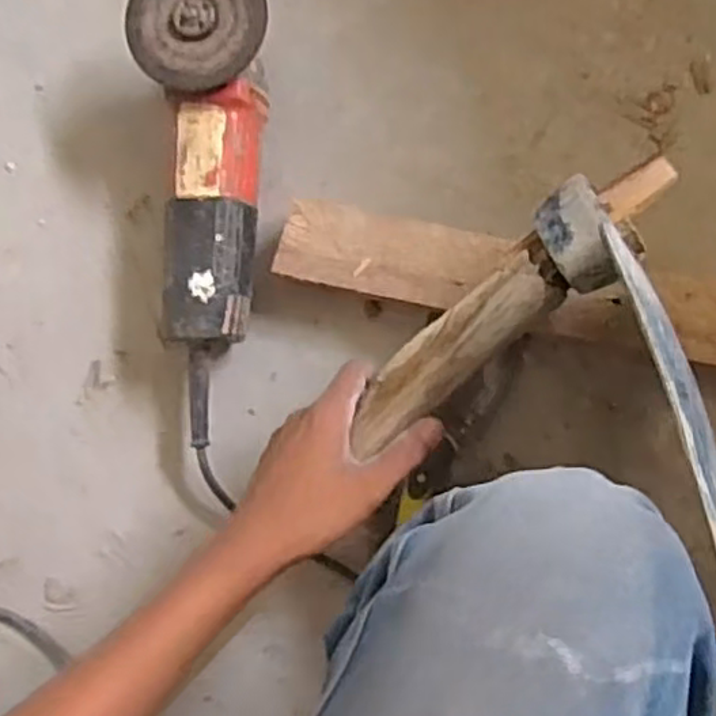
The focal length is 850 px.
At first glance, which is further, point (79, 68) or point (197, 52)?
point (79, 68)

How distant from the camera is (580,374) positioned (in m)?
0.594

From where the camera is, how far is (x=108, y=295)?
2.268ft

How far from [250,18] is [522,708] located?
18.89 inches

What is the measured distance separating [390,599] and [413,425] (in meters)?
0.180

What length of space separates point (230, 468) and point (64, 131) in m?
0.302

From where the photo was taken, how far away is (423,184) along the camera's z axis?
634 millimetres

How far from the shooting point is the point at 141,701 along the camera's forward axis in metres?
0.441

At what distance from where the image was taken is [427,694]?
30.9 centimetres

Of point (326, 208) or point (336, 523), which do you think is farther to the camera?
point (326, 208)

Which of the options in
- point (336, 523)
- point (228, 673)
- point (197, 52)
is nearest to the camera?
point (336, 523)

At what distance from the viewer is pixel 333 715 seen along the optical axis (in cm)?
35.2

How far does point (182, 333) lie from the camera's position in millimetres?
618

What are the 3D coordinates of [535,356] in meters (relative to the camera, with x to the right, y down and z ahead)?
(0.132, -0.002, 0.605)

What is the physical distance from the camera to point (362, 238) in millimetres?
606

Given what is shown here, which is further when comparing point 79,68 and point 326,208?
point 79,68

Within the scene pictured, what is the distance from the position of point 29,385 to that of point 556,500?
503 mm

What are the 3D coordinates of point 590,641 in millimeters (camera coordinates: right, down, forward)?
(82, 98, 294)

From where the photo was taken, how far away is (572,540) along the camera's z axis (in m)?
0.308

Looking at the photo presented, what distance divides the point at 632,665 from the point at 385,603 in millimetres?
104

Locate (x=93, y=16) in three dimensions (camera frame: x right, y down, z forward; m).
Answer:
(-0.206, -0.275, 0.699)

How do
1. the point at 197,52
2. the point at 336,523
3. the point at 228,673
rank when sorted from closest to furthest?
the point at 336,523, the point at 197,52, the point at 228,673

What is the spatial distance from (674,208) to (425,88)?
212 millimetres
